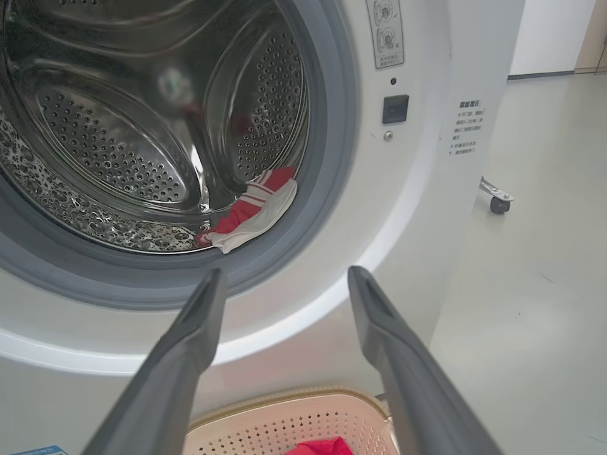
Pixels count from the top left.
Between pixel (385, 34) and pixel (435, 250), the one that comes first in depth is pixel (385, 34).
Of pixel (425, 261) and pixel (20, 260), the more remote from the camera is pixel (425, 261).
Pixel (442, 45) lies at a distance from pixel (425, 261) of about 18.7 cm.
